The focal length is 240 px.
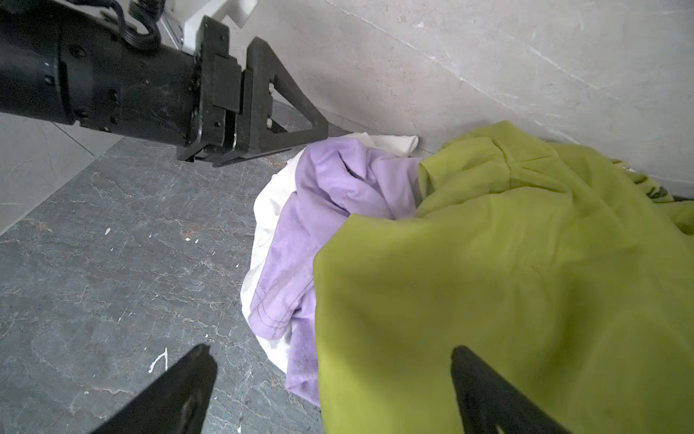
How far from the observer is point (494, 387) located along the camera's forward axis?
71mm

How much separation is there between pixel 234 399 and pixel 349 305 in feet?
0.589

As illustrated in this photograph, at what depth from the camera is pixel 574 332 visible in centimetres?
17.8

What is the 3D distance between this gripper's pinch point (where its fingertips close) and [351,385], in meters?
0.083

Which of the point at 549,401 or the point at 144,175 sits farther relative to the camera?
the point at 144,175

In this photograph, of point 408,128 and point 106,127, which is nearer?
point 106,127

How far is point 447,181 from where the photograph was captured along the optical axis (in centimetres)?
22.2

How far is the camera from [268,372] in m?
0.254

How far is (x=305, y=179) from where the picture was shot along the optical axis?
242 millimetres

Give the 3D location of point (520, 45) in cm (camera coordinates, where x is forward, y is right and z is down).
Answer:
(23.5, 18.3, -15.5)

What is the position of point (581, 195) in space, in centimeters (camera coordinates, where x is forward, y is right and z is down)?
(19.8, 20.3, -1.6)

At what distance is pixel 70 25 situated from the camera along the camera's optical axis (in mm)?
115

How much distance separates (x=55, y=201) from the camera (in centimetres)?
39.3

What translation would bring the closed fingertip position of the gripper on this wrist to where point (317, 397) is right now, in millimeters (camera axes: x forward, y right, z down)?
(111, -11, 92)

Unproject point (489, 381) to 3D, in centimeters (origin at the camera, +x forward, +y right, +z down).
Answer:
(7.3, 4.7, 4.6)

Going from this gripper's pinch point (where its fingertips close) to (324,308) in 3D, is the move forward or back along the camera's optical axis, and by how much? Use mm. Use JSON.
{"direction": "forward", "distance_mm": 75}

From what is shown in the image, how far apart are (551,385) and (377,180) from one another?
0.197 metres

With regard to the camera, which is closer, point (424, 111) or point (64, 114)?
point (64, 114)

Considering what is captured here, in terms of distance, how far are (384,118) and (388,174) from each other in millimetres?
193

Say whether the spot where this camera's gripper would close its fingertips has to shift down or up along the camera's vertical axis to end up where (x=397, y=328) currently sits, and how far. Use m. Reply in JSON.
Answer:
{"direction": "down", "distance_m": 0.020}

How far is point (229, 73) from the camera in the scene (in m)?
0.143

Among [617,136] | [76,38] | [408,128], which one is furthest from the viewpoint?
[408,128]

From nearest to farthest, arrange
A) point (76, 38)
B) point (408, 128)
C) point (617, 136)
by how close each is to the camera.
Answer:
point (76, 38), point (617, 136), point (408, 128)

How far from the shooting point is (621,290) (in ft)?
0.569

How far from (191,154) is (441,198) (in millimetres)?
193

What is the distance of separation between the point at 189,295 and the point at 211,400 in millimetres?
112

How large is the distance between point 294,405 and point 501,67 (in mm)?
387
